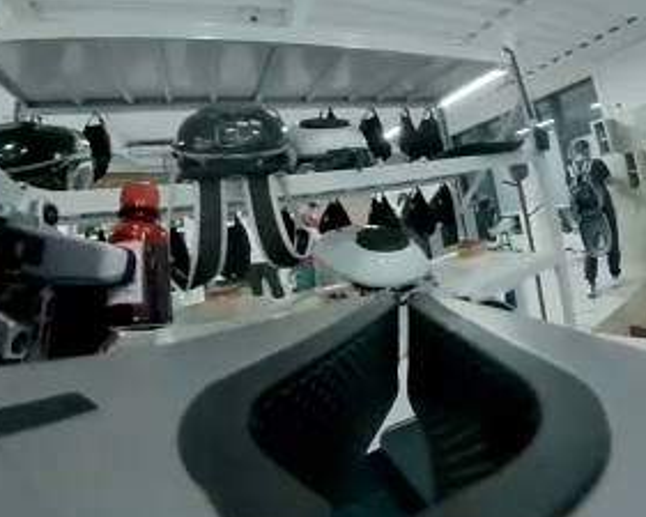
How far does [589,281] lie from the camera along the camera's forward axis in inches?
117.90

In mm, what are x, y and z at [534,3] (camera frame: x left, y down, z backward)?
(-1793, -2120, -2075)

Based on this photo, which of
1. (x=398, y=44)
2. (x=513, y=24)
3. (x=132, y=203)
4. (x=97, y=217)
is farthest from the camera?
(x=513, y=24)

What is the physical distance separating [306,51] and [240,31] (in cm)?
21.7

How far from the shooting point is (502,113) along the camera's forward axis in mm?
4739

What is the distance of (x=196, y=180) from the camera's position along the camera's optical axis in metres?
0.813

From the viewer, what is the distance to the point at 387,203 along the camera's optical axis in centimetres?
161.2

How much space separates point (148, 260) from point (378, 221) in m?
1.437

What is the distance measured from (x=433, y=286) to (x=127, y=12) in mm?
2677

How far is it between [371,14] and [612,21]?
9.685 feet

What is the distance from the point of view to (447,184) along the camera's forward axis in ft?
5.621

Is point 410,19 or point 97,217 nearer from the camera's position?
point 97,217

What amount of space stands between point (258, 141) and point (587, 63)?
4707 mm

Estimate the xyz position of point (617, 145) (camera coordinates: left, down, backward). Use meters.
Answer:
(-3.179, -1.011, -2.822)

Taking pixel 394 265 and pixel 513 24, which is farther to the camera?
pixel 513 24

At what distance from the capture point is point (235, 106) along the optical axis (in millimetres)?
884

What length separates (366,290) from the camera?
1.060 m

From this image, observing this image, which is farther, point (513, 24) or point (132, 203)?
point (513, 24)

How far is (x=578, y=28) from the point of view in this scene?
8.538ft

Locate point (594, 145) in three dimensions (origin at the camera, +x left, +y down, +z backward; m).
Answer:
(-3.122, -1.112, -3.130)

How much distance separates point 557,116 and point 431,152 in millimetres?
4071

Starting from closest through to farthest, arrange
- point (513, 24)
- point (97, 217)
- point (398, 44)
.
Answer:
1. point (97, 217)
2. point (398, 44)
3. point (513, 24)

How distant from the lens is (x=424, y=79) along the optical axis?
127.5 centimetres
